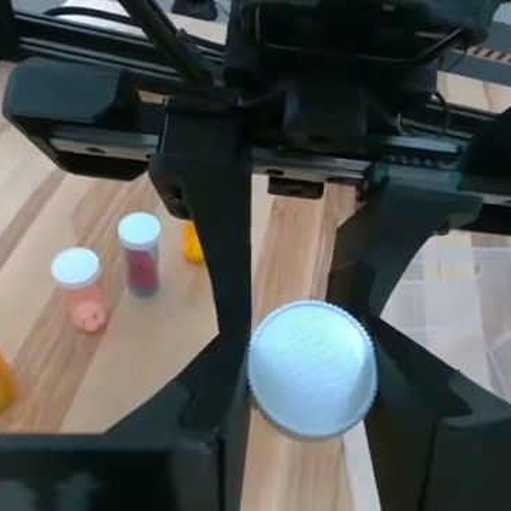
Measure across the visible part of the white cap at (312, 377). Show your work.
Real span ≈ 2.5 cm
Endpoints: (312, 301), (312, 437)
Span in the image = 437 − 301 = 136 px
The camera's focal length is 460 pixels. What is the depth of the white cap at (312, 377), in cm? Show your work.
Depth = focal length × real span ÷ span in the image = 460 × 2.5 ÷ 136 = 8.5 cm
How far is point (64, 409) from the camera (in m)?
0.272
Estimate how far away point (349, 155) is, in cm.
14.4
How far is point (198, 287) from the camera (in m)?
0.338
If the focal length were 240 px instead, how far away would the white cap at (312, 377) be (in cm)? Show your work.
Depth = focal length × real span ÷ span in the image = 240 × 2.5 ÷ 136 = 4.4 cm
